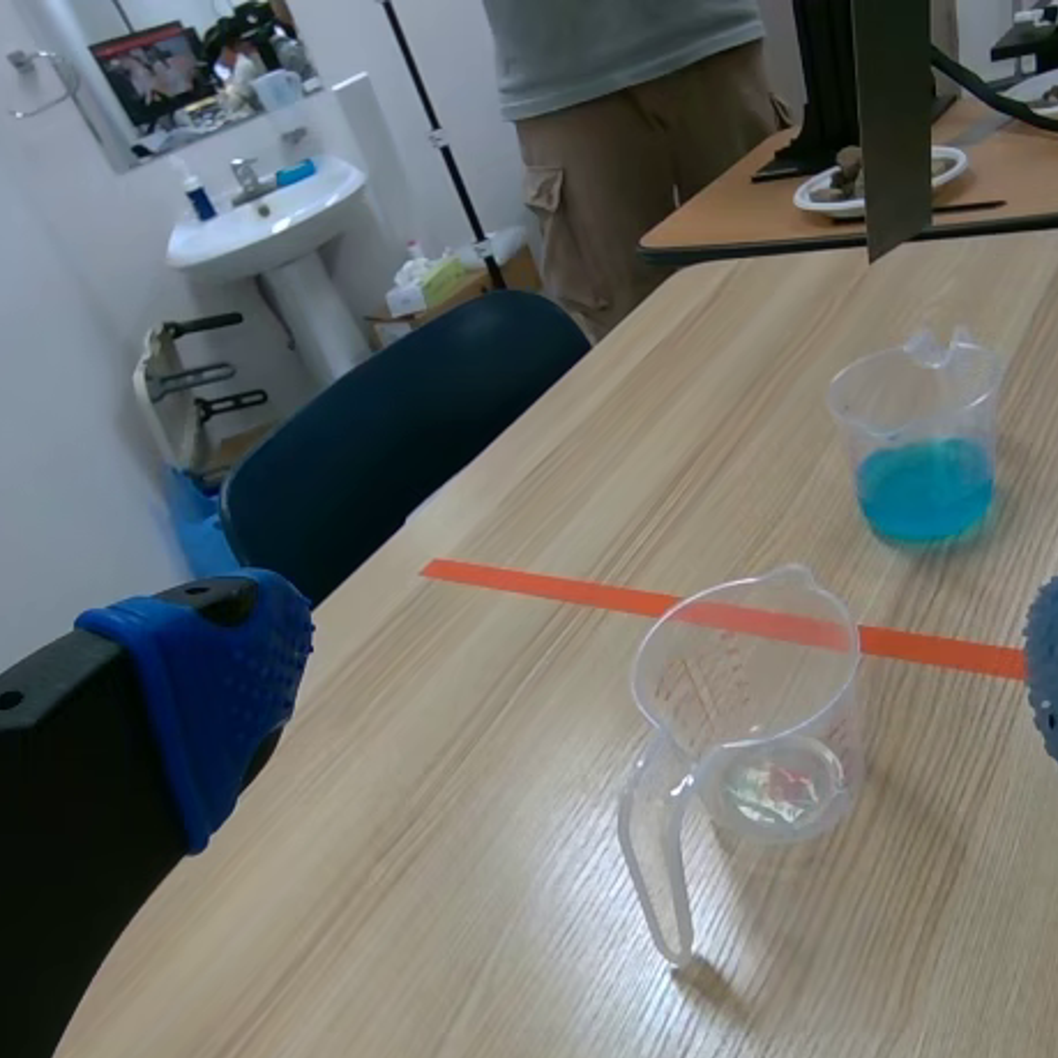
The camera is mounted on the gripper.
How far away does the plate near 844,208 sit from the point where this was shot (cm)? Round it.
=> 93 centimetres
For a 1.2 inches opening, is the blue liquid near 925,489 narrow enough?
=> No
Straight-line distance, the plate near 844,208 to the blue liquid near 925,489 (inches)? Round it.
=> 22 inches
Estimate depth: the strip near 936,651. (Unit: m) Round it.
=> 0.45 metres
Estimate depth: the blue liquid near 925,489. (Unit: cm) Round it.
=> 49 centimetres
